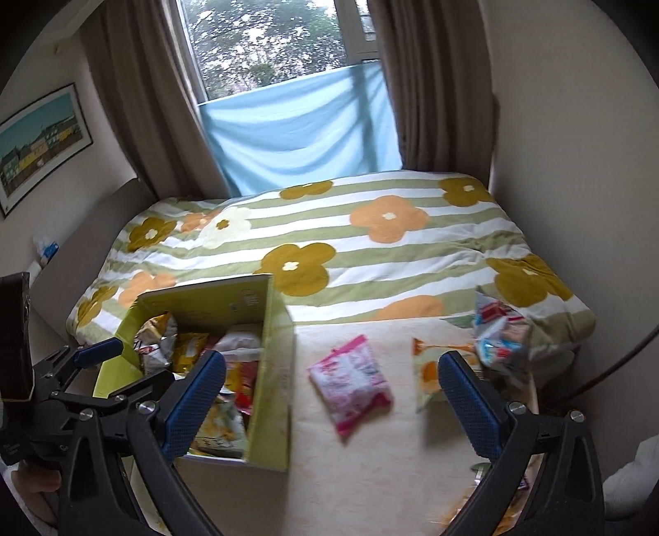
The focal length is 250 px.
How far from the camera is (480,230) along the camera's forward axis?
2.461ft

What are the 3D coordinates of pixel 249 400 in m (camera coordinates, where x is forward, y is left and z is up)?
(0.301, 0.107, -0.158)

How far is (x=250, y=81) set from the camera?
1058mm

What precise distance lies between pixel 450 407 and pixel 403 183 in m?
0.963

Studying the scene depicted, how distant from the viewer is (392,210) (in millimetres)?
912

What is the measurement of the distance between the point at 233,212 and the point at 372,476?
1.173 metres

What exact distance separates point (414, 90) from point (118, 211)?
1738mm

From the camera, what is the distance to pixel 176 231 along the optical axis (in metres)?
1.112

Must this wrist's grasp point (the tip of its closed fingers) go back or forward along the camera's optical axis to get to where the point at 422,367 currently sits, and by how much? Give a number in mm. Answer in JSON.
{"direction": "forward", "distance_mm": 159}

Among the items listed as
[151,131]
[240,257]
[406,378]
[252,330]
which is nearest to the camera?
[406,378]

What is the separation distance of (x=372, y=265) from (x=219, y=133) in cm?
123.9

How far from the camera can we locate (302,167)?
1.374m

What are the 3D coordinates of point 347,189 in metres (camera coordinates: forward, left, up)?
(1.066, -0.074, 0.409)

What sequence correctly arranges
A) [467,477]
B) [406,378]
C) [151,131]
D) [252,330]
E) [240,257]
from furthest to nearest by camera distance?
[151,131] > [240,257] > [252,330] > [406,378] > [467,477]

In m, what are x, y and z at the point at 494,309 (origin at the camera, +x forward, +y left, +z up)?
(0.292, -0.223, -0.037)

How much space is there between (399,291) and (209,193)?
1.361 m

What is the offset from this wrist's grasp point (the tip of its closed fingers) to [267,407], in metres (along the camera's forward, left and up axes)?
(0.119, 0.069, -0.100)

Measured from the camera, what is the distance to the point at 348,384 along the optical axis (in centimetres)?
31.4

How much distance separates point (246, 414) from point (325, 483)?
138mm

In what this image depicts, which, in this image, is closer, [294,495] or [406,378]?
[294,495]

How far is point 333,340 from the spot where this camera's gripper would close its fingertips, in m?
0.273

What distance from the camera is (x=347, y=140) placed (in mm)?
1258

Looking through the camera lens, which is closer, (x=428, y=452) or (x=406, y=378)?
(x=428, y=452)

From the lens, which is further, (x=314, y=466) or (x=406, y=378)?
(x=406, y=378)

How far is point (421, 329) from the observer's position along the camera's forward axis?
378mm

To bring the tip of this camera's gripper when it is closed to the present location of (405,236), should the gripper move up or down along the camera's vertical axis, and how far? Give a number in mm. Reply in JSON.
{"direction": "up", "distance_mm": 190}

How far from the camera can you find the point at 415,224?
84.1 centimetres
